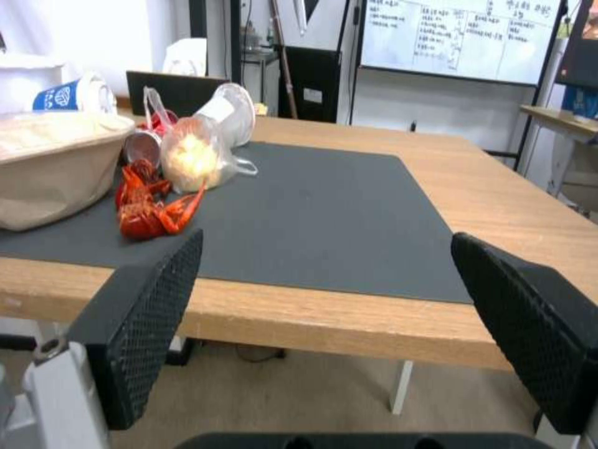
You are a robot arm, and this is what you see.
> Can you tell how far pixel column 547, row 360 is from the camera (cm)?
~8 cm
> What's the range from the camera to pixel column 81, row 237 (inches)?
~11 in
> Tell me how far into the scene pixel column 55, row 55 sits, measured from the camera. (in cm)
~78 cm
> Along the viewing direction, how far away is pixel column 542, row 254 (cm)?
~32 cm
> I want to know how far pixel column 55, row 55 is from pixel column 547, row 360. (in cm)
~106 cm
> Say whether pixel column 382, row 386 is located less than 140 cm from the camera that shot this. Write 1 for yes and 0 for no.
1
